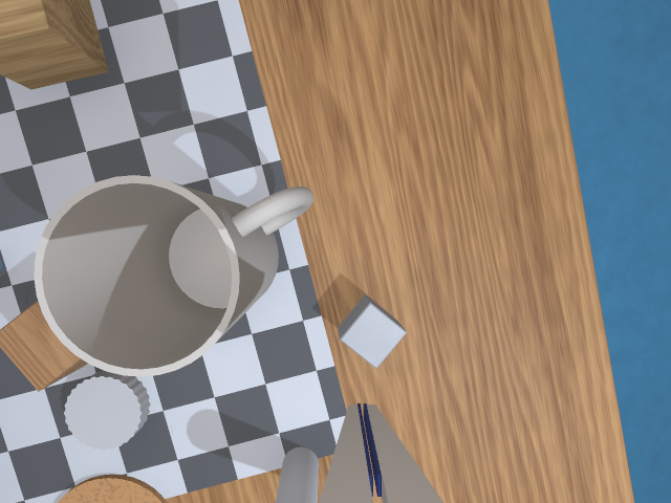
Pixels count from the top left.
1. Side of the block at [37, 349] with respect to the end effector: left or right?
Left for the block at [37, 349].
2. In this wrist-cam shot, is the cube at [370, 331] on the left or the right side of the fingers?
Going by the photo, right.
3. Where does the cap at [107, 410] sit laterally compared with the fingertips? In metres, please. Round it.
About 0.16 m to the left.
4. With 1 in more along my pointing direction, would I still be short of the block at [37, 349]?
yep
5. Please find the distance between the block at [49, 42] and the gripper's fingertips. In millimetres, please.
That's about 255 mm.
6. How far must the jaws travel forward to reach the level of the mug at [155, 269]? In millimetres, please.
Roughly 97 mm.
